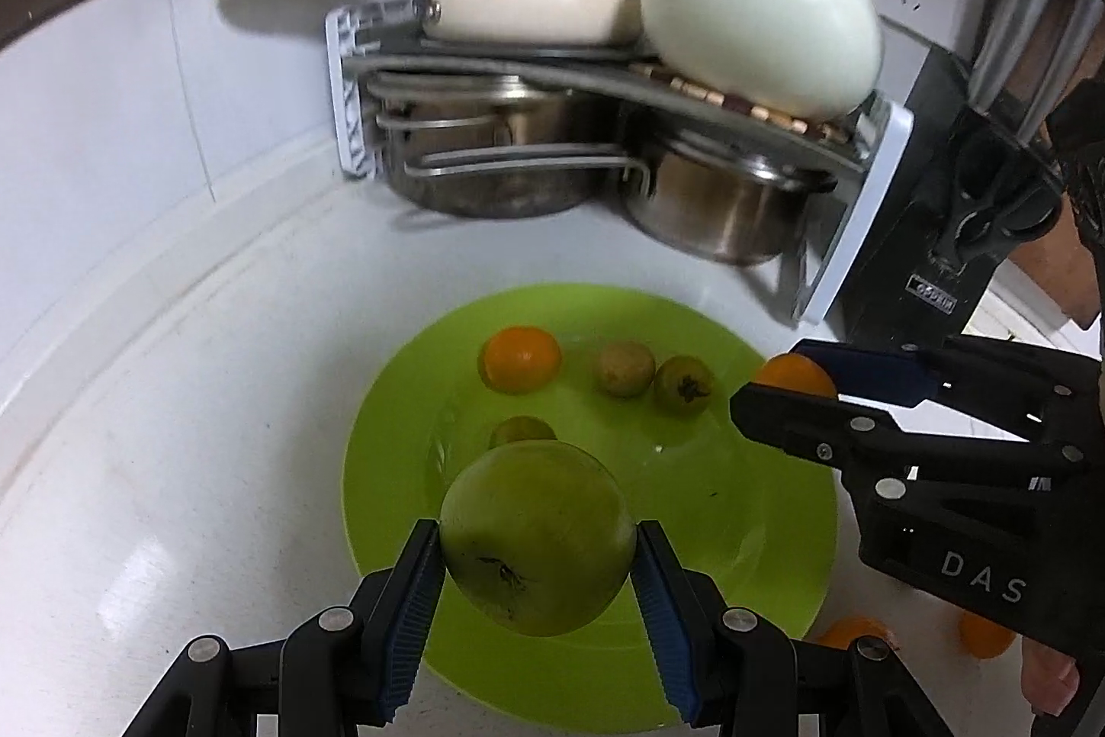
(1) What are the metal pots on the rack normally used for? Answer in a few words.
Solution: Cooking food
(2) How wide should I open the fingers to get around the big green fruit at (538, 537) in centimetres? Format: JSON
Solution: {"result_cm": 4.6}
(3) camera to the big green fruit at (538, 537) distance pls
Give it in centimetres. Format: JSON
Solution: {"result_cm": 9.3}
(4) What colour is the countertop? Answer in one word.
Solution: White
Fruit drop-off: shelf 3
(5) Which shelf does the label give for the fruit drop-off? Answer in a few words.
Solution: Shelf 3
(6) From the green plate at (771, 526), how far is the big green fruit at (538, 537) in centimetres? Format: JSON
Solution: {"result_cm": 14.0}
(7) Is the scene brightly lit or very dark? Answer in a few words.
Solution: Fairly brightly lit
